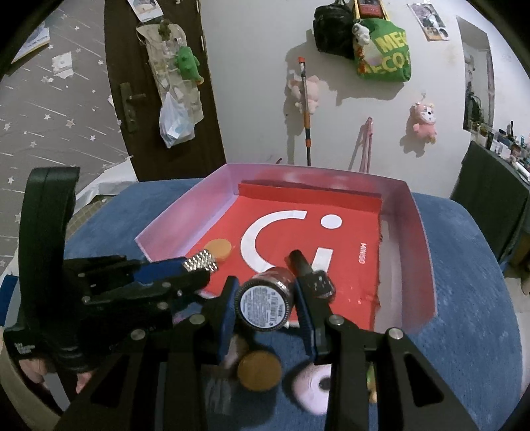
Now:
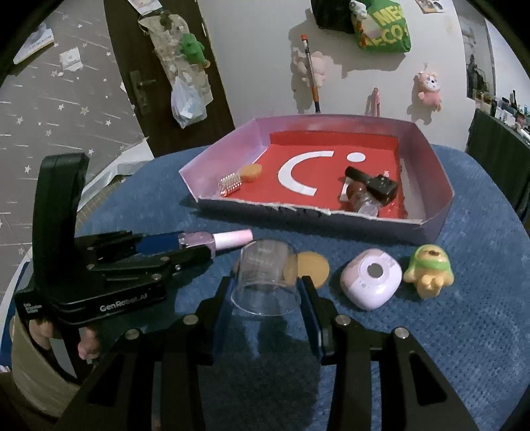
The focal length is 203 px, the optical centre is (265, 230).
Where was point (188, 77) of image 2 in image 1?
[179, 94]
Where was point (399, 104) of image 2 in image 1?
[392, 135]
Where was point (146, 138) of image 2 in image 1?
[130, 156]
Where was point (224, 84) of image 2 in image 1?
[217, 103]
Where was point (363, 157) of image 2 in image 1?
[339, 223]
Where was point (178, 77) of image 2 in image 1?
[169, 93]
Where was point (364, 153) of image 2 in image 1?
[341, 216]
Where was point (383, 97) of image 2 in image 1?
[376, 128]
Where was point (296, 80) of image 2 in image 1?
[289, 104]
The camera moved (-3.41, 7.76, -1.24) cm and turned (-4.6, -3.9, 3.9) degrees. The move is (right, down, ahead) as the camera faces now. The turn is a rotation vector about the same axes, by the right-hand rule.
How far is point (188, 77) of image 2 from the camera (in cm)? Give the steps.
Match in image 1: (179, 94)
Lens distortion: too large to triangulate
Depth: about 86.5 cm
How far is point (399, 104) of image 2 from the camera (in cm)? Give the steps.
Match in image 1: (392, 135)
Lens distortion: too large to triangulate
Depth: about 88.4 cm
